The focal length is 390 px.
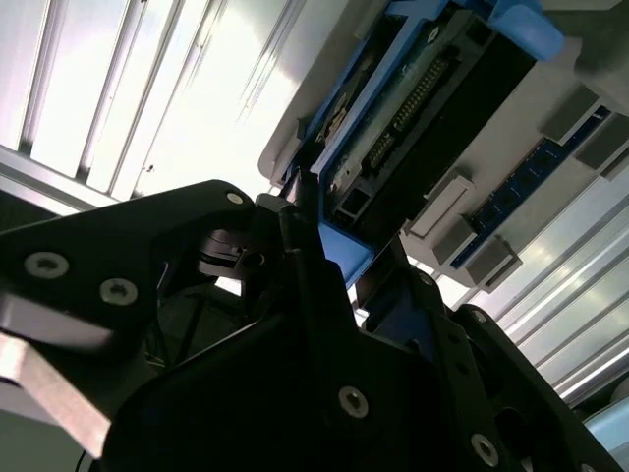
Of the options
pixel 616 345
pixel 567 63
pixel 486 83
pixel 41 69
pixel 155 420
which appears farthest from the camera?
pixel 616 345

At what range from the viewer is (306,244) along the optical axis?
104 millimetres

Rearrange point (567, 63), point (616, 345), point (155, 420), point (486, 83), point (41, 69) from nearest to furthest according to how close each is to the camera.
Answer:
point (155, 420), point (486, 83), point (567, 63), point (41, 69), point (616, 345)

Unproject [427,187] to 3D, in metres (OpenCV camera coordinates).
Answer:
(0.034, -0.014, 0.115)

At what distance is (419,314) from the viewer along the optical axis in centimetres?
10.4

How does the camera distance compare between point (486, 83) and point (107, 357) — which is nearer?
point (107, 357)

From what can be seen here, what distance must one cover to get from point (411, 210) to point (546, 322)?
1.024ft

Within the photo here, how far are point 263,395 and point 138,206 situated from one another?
0.05 m

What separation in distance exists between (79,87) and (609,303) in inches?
17.93

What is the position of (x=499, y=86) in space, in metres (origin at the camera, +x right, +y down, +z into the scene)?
(0.048, -0.038, 0.100)

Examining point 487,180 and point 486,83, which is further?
point 487,180

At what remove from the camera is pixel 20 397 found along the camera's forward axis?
0.225ft

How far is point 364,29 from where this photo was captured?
224 millimetres

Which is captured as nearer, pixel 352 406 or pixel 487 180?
pixel 352 406

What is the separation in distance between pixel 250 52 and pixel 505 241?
0.23m

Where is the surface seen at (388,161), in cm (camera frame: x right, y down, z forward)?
(2.2, -2.1, 11.4)

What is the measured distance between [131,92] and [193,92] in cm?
4.1

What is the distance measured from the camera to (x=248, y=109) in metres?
0.26

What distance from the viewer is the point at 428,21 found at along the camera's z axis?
0.396ft

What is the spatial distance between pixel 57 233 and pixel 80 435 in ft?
0.12

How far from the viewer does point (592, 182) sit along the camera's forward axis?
285mm

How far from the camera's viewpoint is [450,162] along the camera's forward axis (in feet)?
0.36

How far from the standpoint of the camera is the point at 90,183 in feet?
0.94
